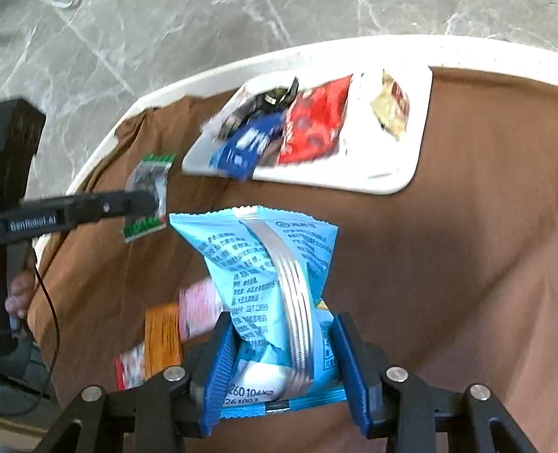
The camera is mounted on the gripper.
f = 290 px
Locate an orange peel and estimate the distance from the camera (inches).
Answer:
Not found.
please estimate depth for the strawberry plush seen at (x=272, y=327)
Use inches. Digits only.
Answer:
Strawberry plush not found.
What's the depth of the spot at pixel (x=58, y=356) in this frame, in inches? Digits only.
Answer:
12.8
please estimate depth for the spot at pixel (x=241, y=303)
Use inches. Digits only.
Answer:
3.9
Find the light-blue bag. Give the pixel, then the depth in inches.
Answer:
(x=269, y=287), 3.8 in
